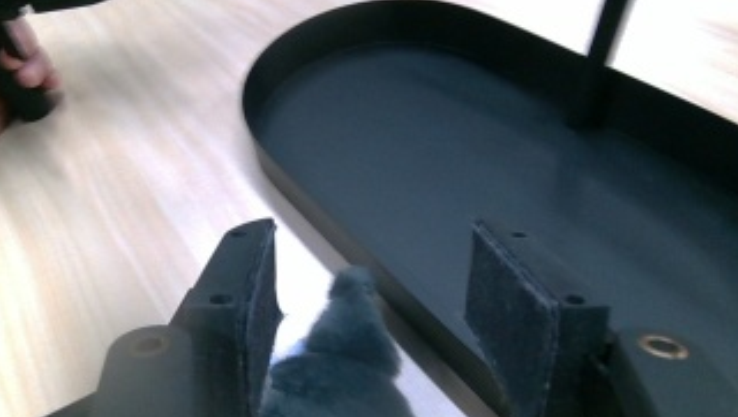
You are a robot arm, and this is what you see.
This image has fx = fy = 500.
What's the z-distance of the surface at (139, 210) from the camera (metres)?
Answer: That's 0.248 metres.
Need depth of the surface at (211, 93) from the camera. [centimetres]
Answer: The surface at (211, 93) sits about 30.9 centimetres away.
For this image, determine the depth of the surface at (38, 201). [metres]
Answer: Roughly 0.257 metres from the viewpoint.
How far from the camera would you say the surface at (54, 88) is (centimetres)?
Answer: I'd estimate 31.1 centimetres.
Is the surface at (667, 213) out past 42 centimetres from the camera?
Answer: no
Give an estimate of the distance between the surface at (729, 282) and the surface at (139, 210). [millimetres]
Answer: It's about 263 millimetres.
